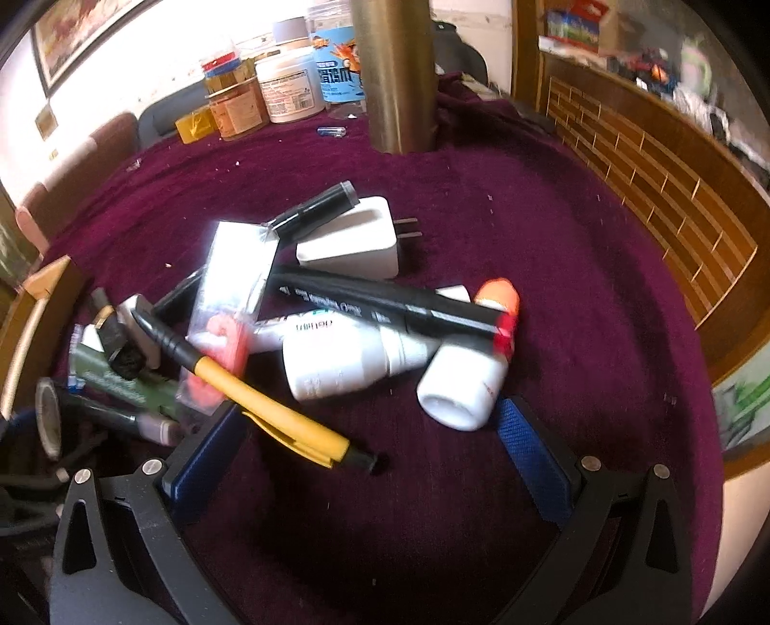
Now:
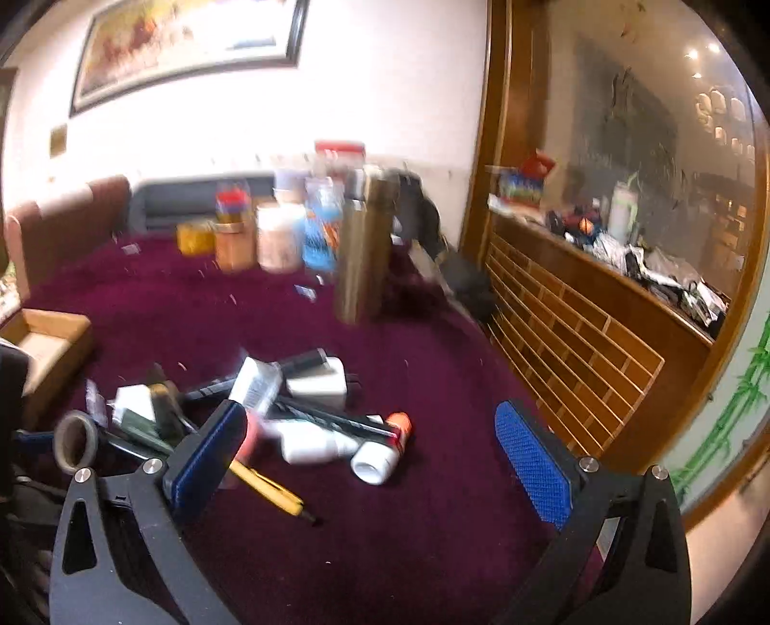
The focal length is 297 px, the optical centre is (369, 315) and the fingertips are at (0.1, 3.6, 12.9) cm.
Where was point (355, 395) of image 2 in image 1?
[413, 252]
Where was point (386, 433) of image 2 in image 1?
[483, 328]
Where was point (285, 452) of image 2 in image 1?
[289, 380]
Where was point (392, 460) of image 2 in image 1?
[495, 381]
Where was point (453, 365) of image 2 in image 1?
[556, 197]
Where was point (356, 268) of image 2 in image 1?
[390, 76]
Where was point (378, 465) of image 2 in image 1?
[467, 398]
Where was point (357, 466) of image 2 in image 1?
[428, 401]
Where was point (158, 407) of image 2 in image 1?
[105, 337]
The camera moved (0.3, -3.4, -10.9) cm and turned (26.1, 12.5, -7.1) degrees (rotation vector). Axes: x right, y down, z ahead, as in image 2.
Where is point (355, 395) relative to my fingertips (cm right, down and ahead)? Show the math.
Match in image 1: (413, 252)
Lens distortion: small
With the camera's turn undone = (413, 252) rotated by (-26.1, -12.5, 7.1) degrees = (346, 392)
Disparity in x = 346 - 355 = -9 px, too small to triangulate
Depth by eye: about 27.1 cm
Right of the camera: about -1.3 cm
Down from the camera: about 7.5 cm
From the fingertips = (right, down, depth) - fingertips = (-1.3, 7.5, 27.1) - (0.1, 3.6, 12.9) = (-1.4, 3.9, 14.2) cm
Would the fingertips close on that exact spot? no
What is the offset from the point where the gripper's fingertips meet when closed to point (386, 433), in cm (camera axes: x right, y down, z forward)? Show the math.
Match in image 1: (483, 328)
Lens distortion: too large to triangulate
Depth by eye: about 18.9 cm
Right of the camera: about 1.2 cm
Down from the camera: about 8.0 cm
From the fingertips = (right, down, depth) - fingertips = (1.2, 8.0, 18.9) - (0.1, 3.6, 12.9) = (1.1, 4.4, 6.0) cm
Would the fingertips close on that exact spot? no
